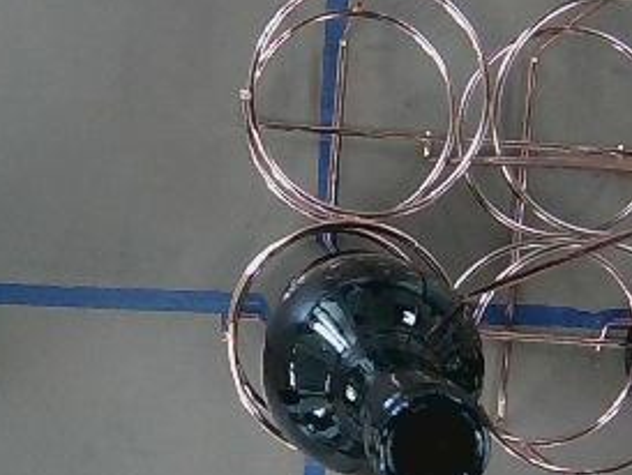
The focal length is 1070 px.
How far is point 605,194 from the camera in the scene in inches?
20.13

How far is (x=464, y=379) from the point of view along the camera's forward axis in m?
0.330

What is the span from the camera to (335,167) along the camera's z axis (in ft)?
1.634

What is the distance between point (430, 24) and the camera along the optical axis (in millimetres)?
505

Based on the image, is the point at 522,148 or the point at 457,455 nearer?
the point at 457,455

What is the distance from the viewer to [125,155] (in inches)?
19.44

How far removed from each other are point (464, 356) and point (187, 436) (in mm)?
199

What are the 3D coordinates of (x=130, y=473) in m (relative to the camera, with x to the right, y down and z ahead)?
(-0.087, 0.111, 0.491)

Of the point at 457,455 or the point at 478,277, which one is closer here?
the point at 457,455

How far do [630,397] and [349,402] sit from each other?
237mm

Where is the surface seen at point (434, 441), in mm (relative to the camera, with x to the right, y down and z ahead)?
(28, 47, 248)

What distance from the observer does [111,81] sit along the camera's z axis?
1.620 ft

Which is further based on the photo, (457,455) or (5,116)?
(5,116)

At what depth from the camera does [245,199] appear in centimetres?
49.8

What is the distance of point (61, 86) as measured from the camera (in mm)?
492

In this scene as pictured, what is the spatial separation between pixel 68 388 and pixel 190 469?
69 millimetres

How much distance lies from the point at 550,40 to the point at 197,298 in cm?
19.9

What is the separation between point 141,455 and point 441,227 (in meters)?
0.175

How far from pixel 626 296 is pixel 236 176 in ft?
0.619

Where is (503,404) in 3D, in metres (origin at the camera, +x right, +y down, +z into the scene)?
(0.087, 0.078, 0.502)

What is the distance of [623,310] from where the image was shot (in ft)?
1.672
